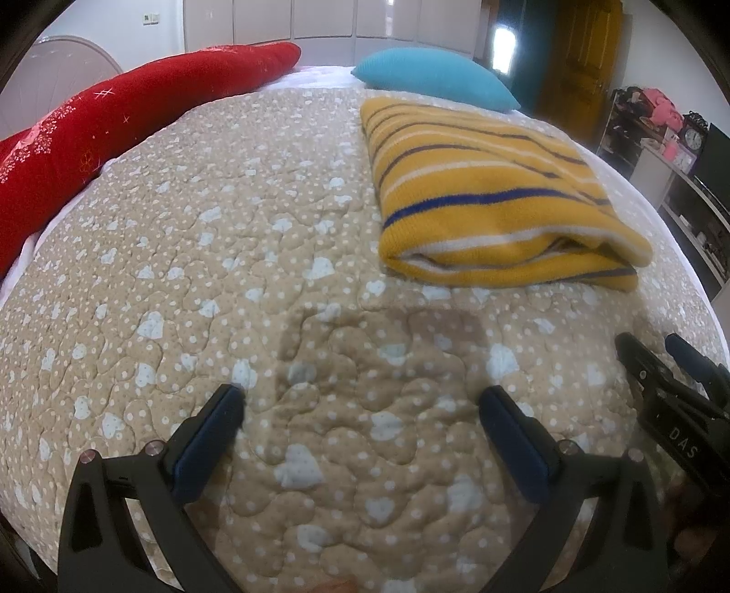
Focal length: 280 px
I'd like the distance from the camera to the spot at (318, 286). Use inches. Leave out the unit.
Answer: 5.5
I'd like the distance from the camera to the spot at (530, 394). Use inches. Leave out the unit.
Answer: 4.1
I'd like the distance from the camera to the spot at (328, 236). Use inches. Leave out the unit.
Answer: 6.5
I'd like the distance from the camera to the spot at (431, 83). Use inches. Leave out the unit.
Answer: 20.8
